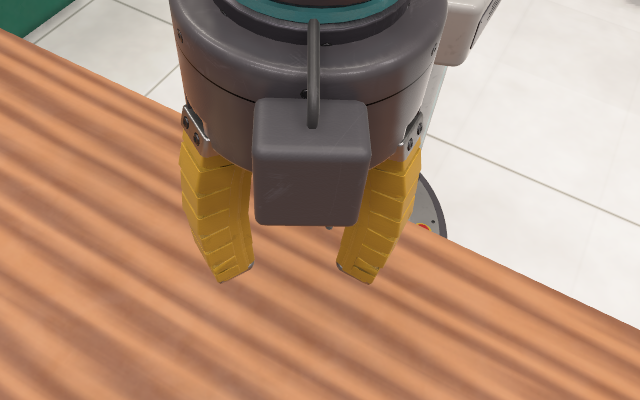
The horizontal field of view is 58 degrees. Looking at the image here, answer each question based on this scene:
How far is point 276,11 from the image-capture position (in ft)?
0.512

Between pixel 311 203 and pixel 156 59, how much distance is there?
1865 mm

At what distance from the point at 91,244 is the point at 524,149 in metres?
1.469

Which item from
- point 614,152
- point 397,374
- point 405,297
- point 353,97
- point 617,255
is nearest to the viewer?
point 353,97

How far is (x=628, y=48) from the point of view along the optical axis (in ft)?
6.860

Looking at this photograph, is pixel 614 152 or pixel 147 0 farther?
pixel 147 0

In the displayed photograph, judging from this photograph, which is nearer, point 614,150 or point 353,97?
point 353,97

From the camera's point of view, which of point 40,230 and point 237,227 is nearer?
point 237,227

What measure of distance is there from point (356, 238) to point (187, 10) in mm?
130

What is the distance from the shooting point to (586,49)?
81.57 inches

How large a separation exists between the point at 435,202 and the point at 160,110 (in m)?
0.773

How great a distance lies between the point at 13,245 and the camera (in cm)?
58.7

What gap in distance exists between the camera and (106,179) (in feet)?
2.107

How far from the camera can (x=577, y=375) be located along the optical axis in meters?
0.546

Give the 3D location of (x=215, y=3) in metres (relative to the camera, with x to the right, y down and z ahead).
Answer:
(-0.031, -0.058, 0.170)

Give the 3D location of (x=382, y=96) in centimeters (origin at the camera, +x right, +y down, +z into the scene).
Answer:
(1.8, -3.0, 17.0)

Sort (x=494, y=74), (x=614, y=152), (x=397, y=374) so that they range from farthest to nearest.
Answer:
(x=494, y=74), (x=614, y=152), (x=397, y=374)

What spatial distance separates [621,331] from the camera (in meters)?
0.575

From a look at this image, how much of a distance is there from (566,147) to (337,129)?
1802 mm

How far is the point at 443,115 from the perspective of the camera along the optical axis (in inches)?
72.11

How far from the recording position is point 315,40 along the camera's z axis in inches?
6.08

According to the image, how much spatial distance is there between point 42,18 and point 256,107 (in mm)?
2094

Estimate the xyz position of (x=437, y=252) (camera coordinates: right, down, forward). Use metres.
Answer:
(0.125, 0.056, 0.615)
